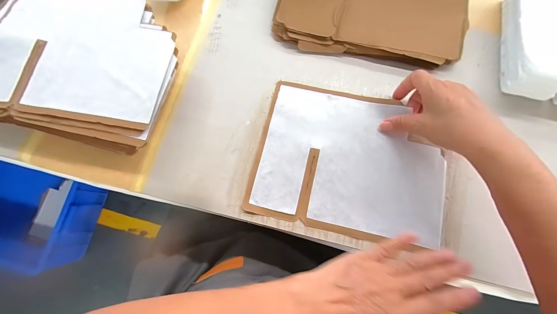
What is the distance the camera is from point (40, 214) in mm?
976

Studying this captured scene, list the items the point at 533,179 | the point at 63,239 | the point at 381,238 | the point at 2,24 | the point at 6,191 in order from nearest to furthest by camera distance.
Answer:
the point at 533,179
the point at 381,238
the point at 2,24
the point at 63,239
the point at 6,191

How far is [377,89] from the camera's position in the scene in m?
0.367

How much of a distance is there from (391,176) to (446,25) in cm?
24.0

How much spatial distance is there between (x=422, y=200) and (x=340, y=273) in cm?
15.1

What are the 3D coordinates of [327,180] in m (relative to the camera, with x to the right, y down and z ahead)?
(0.065, 0.031, 0.331)

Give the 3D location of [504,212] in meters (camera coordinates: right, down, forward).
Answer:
(0.220, 0.054, 0.244)

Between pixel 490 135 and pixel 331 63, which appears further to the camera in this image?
pixel 331 63

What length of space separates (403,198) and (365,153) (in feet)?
0.244

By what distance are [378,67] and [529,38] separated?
192 mm

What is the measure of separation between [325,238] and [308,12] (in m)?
0.316

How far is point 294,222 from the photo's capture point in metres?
0.316

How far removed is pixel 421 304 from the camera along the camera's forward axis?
24.6 centimetres

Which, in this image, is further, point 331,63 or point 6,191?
point 6,191

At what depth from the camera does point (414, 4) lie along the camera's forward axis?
1.226ft

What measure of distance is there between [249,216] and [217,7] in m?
0.332

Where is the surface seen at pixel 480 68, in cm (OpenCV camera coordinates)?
(30.1, -13.2, 37.4)

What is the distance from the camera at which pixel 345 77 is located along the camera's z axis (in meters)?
0.373

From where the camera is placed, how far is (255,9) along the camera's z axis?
40.3 centimetres

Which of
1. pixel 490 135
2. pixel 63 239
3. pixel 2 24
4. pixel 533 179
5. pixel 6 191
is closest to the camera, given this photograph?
pixel 533 179

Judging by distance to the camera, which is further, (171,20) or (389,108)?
(171,20)

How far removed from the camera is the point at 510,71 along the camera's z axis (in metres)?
0.342

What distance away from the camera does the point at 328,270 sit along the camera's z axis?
0.868 feet
